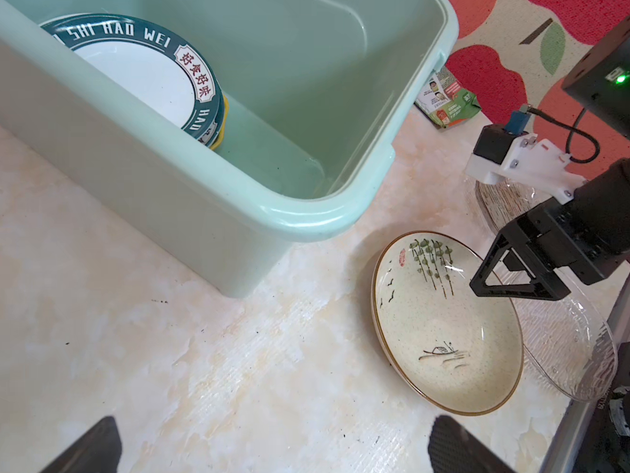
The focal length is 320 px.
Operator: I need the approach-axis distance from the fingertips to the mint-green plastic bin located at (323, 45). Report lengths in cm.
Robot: 32 centimetres
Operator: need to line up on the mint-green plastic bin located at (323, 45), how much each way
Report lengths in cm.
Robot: Right 5 centimetres, up 12 centimetres
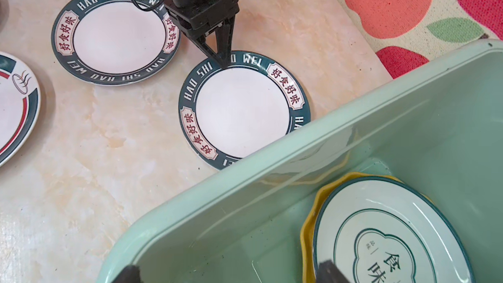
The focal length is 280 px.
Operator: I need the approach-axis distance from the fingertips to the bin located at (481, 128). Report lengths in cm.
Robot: 18 centimetres
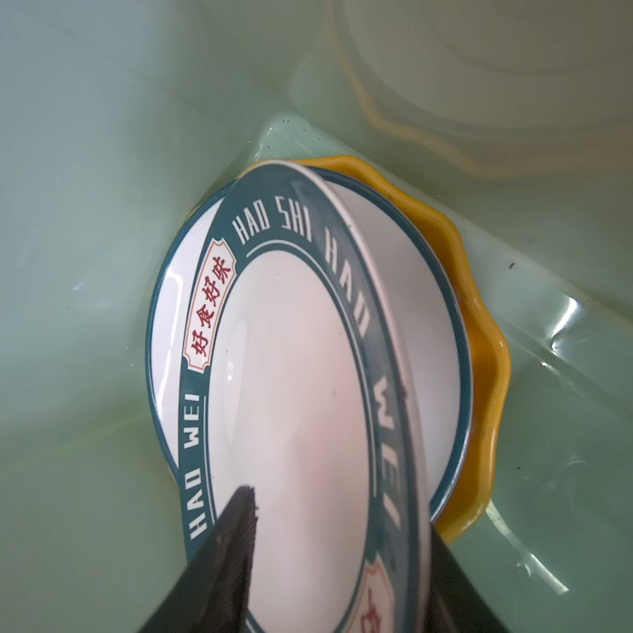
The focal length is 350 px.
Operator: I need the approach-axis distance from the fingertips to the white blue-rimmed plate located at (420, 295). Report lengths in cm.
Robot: 6 centimetres
